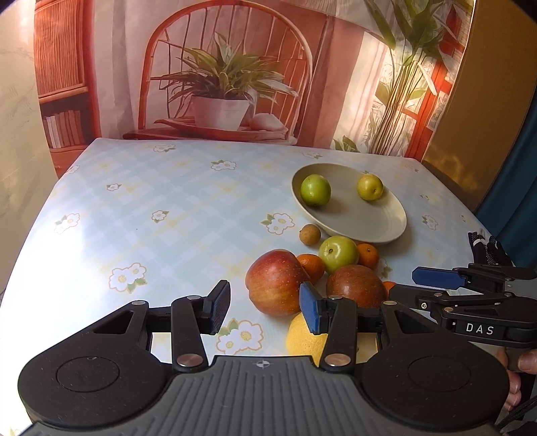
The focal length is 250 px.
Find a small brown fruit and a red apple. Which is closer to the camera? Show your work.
Small brown fruit: at (309, 233), depth ≈ 31.6 cm
Red apple: at (275, 281), depth ≈ 21.9 cm
Comparison: 21.9 < 31.6
Answer: red apple
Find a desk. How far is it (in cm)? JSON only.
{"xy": [151, 208], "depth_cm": 33.5}
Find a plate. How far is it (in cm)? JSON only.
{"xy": [375, 228], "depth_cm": 36.8}
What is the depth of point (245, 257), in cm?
30.0
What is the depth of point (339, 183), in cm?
43.9
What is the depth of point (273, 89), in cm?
54.7
